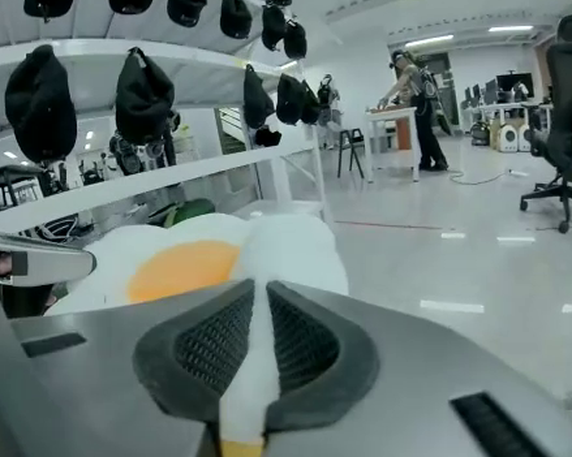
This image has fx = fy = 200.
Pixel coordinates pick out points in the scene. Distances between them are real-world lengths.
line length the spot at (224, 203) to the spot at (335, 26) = 13.4 feet
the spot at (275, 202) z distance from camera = 5.1 feet
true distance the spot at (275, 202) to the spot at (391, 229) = 2.8 feet
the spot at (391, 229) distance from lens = 4.0 feet
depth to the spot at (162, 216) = 2.8 feet
